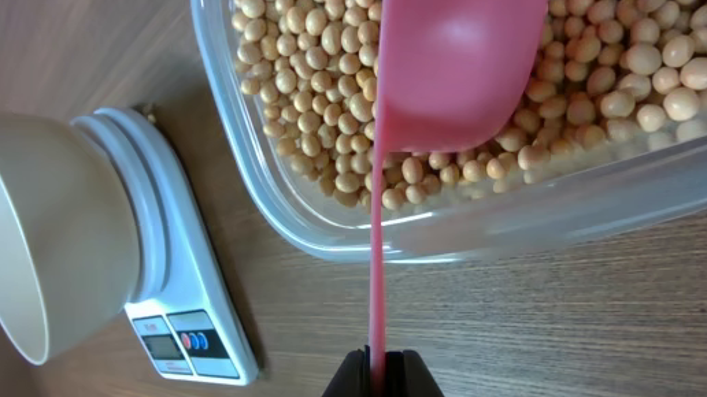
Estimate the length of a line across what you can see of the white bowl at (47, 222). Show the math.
True span: about 13.7 cm
Opposite edges: (6, 114), (89, 335)
Span in pixels = sqrt((89 - 6)^2 + (335 - 114)^2) = 236 px
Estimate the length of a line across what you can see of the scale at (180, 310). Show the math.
True span: about 21.4 cm
Opposite edges: (103, 108), (208, 381)
Span in pixels = sqrt((208 - 103)^2 + (381 - 108)^2) = 292 px
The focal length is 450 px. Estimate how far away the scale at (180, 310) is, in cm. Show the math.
Depth = focal length * true span / span in pixels = 450 * 21.4 / 292 = 33.0 cm
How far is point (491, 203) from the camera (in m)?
0.099
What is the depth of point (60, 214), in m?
0.239
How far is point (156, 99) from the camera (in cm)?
31.2
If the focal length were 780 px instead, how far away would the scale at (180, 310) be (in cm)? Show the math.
Depth = focal length * true span / span in pixels = 780 * 21.4 / 292 = 57.2 cm
